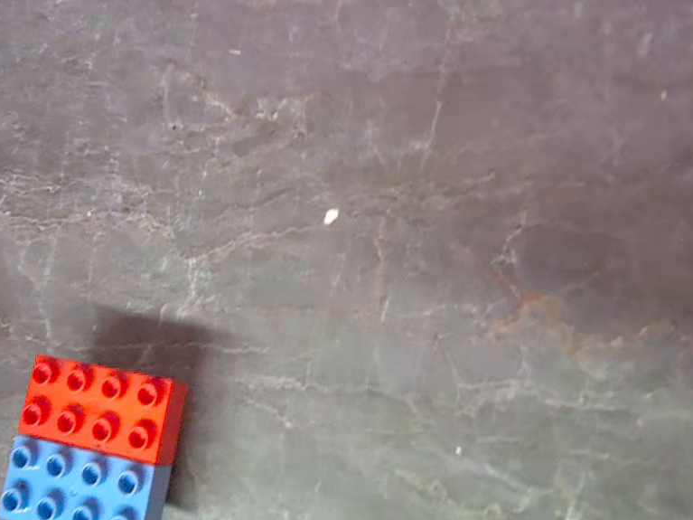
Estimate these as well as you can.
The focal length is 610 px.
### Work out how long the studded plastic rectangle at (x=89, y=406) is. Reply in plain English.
I'd say 6.6cm.

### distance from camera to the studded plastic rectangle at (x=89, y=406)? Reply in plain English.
25.0cm from the camera.

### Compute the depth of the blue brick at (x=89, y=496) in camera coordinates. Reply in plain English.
The depth is 24.2cm.

